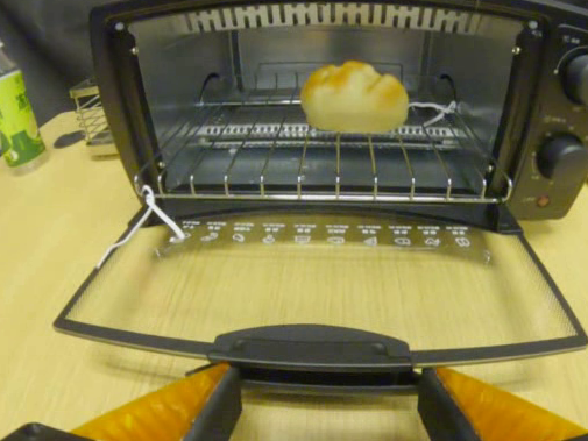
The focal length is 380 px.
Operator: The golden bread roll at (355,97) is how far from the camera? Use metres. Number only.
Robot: 0.221
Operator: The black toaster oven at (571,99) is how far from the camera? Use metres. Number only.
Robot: 0.183
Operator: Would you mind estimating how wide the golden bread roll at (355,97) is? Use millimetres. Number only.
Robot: 69
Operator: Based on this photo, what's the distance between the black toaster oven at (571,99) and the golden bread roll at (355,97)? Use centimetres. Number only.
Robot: 13.6
